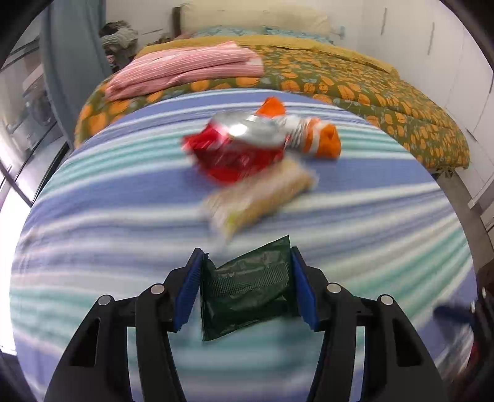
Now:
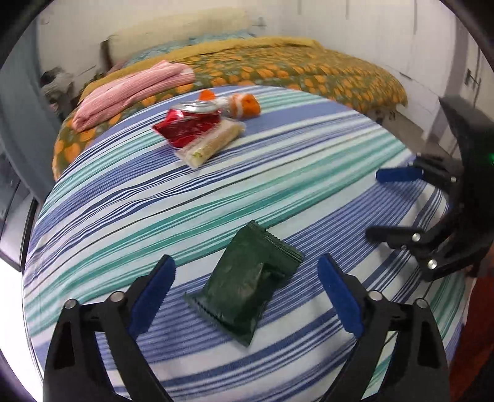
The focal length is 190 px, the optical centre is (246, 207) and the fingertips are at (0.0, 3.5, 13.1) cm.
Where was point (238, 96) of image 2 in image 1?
[316, 123]
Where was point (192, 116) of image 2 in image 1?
[239, 145]
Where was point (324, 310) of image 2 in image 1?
out of view
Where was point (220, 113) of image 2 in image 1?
[286, 147]
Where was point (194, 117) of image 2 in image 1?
[243, 148]
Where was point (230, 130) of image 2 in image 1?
[294, 184]
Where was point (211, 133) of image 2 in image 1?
[264, 179]
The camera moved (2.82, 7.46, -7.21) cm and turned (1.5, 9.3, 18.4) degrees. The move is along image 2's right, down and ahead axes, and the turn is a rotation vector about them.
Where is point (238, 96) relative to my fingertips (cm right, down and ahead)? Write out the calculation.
Same point in image 1: (316, 123)
Lens distortion: too large to triangulate
Depth ≈ 26.0 cm
Right of the camera ≈ -1.3 cm
Down from the camera ≈ -17.3 cm
From the fingertips = (right, down, depth) − fingertips = (-1.3, -17.3, 26.0) − (0.0, 3.5, 13.1) = (-1.3, -20.8, 12.9) cm
Is that point where the fingertips would close? no
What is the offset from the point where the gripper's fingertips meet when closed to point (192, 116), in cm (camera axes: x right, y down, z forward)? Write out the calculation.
Same point in image 1: (239, 145)
Lens distortion: too large to triangulate
Depth ≈ 20.2 cm
Right of the camera ≈ -6.5 cm
Down from the camera ≈ -11.0 cm
From the fingertips = (right, down, depth) − fingertips = (-6.5, -11.0, 20.2) − (0.0, 3.5, 13.1) = (-6.5, -14.5, 7.1) cm
Is that point where the fingertips would close? no
